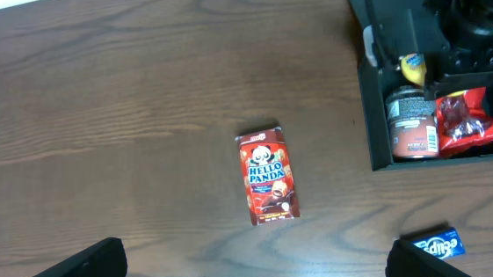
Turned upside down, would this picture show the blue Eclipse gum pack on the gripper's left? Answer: yes
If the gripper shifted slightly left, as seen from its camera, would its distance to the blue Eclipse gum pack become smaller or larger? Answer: larger
